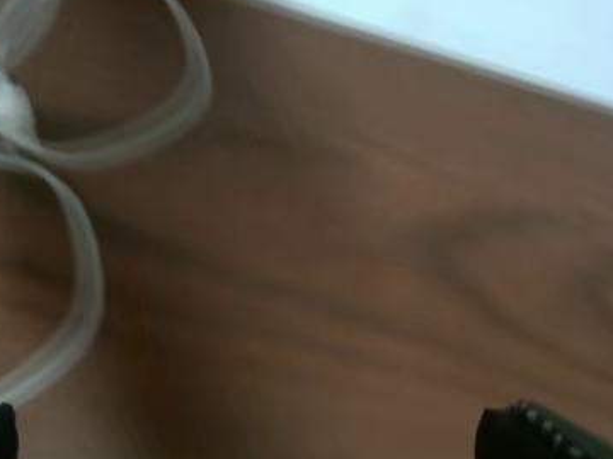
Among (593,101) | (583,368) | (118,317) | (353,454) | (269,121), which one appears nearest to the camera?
(118,317)

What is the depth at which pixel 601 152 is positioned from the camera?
1.016 feet

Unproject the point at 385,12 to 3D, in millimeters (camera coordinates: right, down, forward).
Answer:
(36, -101, 263)

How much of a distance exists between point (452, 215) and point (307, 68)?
0.097 meters

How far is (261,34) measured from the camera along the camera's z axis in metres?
0.256

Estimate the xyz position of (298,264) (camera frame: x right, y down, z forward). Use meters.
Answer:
(-0.004, 0.015, 0.237)

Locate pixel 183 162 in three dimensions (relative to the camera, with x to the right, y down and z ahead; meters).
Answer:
(-0.052, -0.028, 0.229)

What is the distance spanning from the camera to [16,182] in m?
0.204

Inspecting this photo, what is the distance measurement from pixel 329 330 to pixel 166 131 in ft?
0.357

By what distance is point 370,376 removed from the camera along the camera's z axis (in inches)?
9.34

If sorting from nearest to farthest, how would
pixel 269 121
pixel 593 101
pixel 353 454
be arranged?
1. pixel 353 454
2. pixel 269 121
3. pixel 593 101

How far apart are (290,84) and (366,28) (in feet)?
0.167

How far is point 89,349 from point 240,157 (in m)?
0.101

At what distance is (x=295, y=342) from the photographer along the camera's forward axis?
229 mm

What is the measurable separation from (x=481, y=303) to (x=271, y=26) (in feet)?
0.529

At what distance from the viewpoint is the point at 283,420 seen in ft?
0.723

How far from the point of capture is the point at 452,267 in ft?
0.862

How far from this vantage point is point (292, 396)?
0.223 metres

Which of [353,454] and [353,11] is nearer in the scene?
[353,454]

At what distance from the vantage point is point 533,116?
0.982 feet

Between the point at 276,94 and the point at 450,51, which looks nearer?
the point at 276,94

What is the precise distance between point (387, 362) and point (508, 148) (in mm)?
128
